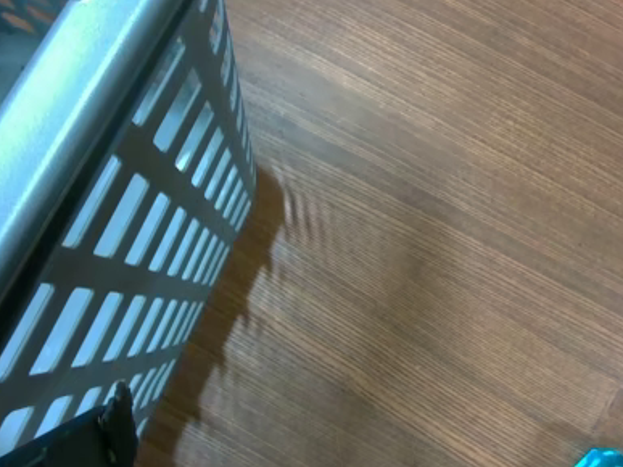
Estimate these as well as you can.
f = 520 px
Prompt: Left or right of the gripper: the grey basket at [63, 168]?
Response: left

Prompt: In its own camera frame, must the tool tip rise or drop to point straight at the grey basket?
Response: up

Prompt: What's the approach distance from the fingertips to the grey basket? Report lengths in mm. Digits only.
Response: 14

